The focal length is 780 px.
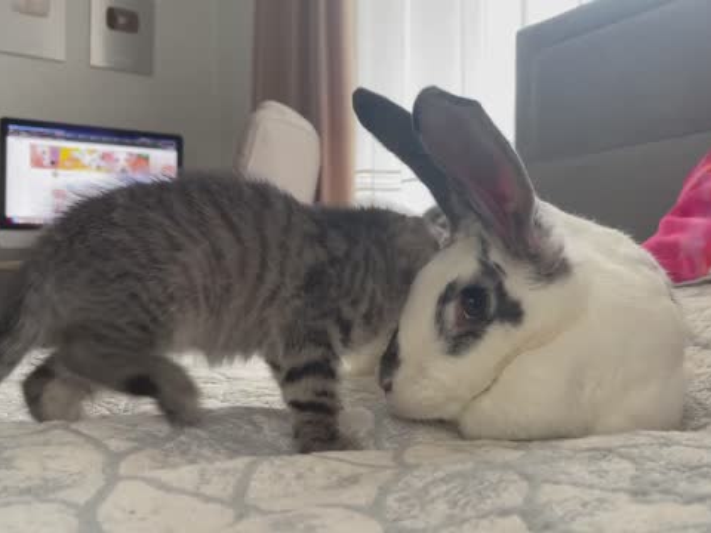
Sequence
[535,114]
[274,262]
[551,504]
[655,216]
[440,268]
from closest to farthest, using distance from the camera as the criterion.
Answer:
[551,504] < [440,268] < [274,262] < [655,216] < [535,114]

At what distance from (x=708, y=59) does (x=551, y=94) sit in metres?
0.55

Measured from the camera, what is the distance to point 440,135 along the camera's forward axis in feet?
2.59

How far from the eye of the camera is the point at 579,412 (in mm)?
809

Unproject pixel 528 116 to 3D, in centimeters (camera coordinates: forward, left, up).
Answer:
(242, -54, 47)

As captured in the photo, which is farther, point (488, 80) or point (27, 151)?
point (27, 151)

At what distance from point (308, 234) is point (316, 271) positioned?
7 centimetres

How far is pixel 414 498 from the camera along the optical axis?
0.60 meters

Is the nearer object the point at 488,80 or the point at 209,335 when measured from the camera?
the point at 209,335

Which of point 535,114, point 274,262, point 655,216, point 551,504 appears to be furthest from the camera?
point 535,114

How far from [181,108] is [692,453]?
13.2ft

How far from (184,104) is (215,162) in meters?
0.36

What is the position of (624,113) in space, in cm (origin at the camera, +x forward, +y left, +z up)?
(205, -71, 41)

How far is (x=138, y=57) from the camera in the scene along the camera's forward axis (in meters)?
4.22

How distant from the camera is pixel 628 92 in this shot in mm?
2041

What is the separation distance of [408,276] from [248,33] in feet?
12.0

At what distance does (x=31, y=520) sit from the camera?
57 cm

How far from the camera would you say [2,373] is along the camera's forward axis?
3.17 ft

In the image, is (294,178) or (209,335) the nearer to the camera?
(209,335)

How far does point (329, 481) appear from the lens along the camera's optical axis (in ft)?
2.18

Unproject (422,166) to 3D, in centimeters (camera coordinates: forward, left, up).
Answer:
(102, -9, 13)

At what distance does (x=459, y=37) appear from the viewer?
278cm

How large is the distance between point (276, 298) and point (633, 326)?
485 millimetres
